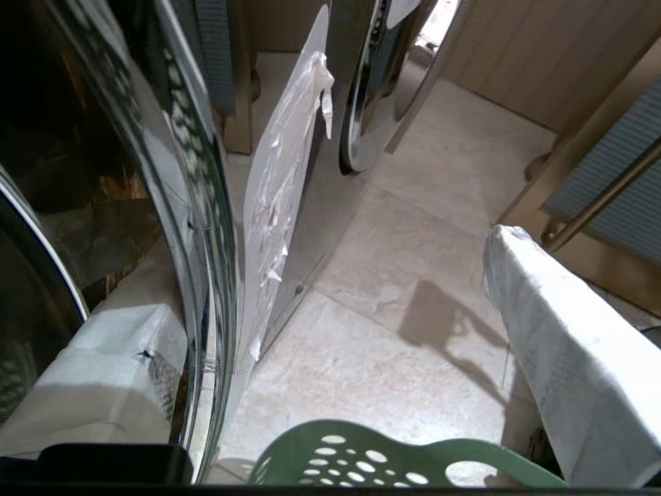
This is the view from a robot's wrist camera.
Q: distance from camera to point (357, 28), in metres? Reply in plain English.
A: From the lens, point (357, 28) is about 0.267 metres away.
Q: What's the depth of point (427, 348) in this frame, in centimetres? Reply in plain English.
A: The distance between the lens and point (427, 348) is 79.5 centimetres.
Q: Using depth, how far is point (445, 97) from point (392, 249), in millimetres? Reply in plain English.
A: Point (445, 97) and point (392, 249) sit about 678 millimetres from each other.
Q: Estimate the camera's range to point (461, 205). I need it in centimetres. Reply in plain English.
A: Seen from the camera, point (461, 205) lies at a depth of 107.0 centimetres.
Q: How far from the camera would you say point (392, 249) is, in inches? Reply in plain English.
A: The camera sees point (392, 249) at a depth of 36.5 inches.
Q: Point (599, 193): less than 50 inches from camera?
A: Yes
